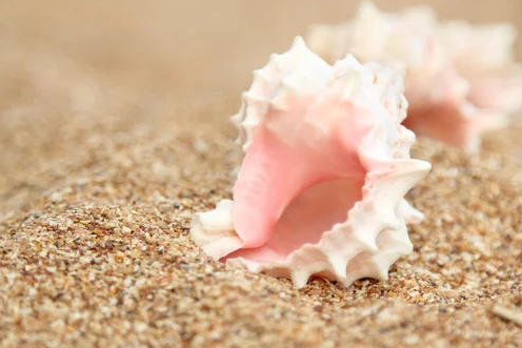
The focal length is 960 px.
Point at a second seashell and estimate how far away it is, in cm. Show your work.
Position in the image: (319, 172)
Edge pixels: (285, 275), (353, 57)
Size in pixels = √((353 - 285)² + (275 - 57)²) = 228 px
True size ≈ 5.5 cm
Distance from the camera = focal length · true size / size in pixels = 960 · 5.5 / 228 = 23.2 cm
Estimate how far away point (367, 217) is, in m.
0.219
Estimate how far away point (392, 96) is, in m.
0.234
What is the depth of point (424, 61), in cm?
30.5
